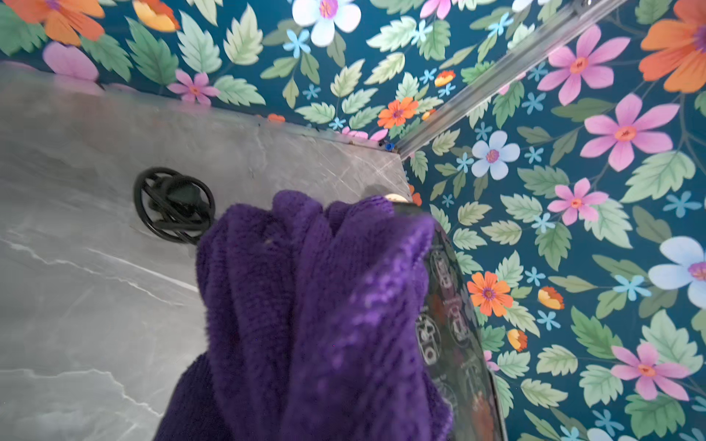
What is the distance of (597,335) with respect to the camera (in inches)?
15.74

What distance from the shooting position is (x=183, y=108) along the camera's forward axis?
34.8 cm

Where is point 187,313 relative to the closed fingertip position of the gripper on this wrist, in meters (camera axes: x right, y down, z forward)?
(-0.169, 0.044, 0.177)

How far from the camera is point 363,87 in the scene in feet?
1.413

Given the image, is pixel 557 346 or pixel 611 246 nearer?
pixel 611 246

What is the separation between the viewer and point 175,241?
0.930ft

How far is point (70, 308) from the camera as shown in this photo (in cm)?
22.5

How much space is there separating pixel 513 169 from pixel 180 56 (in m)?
0.567

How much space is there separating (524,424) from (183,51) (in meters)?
0.820

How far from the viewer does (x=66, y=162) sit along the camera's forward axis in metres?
0.257

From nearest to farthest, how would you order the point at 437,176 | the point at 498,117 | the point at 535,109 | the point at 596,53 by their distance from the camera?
1. the point at 596,53
2. the point at 535,109
3. the point at 498,117
4. the point at 437,176

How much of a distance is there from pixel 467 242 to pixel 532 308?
0.161 meters

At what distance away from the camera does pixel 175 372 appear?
0.825 feet

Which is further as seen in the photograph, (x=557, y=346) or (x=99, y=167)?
(x=557, y=346)

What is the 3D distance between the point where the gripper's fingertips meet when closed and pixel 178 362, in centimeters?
24.8

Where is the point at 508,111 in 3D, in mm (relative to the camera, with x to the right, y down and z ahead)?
(322, -199, 475)

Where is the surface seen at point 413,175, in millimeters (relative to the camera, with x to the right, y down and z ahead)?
(192, -115, 655)

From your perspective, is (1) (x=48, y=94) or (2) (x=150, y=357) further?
(1) (x=48, y=94)

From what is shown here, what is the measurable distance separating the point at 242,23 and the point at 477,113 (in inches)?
18.22

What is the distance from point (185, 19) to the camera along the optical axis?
10.84 inches

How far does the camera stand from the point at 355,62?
38.1 cm

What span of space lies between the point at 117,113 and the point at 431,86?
492 millimetres

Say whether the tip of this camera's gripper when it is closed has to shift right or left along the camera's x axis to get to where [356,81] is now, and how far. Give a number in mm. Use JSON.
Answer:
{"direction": "right", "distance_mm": 26}

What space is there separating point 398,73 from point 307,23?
178 mm

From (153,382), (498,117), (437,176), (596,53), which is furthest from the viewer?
(437,176)

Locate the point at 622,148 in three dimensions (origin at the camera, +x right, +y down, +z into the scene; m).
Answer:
(0.413, -0.102, 0.363)

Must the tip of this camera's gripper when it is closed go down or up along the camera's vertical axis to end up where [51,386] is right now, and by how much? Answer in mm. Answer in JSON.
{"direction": "down", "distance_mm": 78}
